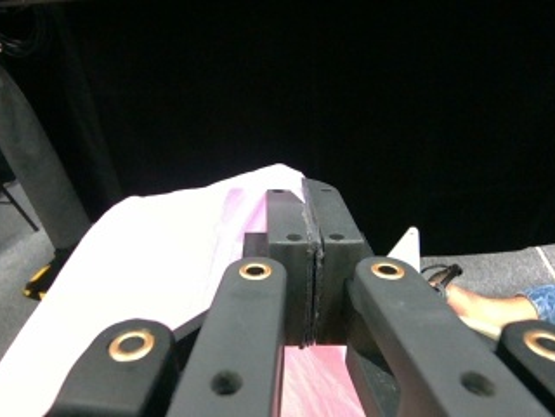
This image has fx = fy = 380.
What is the distance between the camera and the surface at (x=104, y=44), in mm? Digits only.
1125
In terms of depth, which comes first from the camera: the surface at (x=332, y=299) or the surface at (x=58, y=117)?
surface at (x=332, y=299)
Could you figure out which of the surface at (x=319, y=122) and the surface at (x=411, y=254) is farther away?
surface at (x=319, y=122)
Find the depth of the surface at (x=491, y=205). Report lengths in mm. Digits only.
1252
Work out how far the surface at (x=363, y=207) is from the camera's viewpoint. Report lengths in mm. Digits only.
1297
What's the spatial distance between the surface at (x=104, y=44) and the surface at (x=319, y=122), in mm? Digits only.
695
